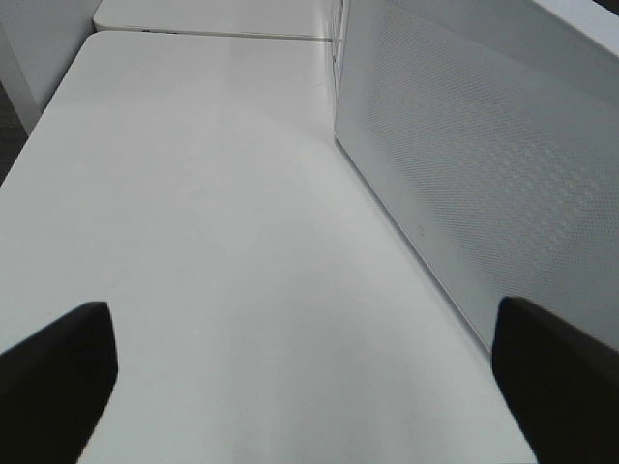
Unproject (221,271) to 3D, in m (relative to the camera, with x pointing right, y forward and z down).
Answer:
(-0.076, 0.422, 0.053)

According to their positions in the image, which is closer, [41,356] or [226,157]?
[41,356]

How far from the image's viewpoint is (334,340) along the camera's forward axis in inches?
15.08

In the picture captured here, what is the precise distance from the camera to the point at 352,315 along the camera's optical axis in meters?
0.40

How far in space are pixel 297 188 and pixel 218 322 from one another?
167 millimetres

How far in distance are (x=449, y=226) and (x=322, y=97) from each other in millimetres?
283

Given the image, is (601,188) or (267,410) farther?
(267,410)

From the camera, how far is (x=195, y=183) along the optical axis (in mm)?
493

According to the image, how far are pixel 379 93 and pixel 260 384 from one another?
26.3cm

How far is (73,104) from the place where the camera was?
0.57 meters

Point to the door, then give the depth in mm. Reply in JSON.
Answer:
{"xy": [484, 163], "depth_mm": 329}

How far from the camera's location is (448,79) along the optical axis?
0.34 meters

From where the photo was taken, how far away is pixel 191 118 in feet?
1.84

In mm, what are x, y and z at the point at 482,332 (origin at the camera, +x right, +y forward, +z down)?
(140, 384, 97)

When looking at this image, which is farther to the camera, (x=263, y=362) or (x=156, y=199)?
(x=156, y=199)

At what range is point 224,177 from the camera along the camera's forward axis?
500 millimetres

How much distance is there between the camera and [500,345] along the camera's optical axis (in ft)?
0.39

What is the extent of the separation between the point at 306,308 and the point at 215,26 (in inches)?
19.05
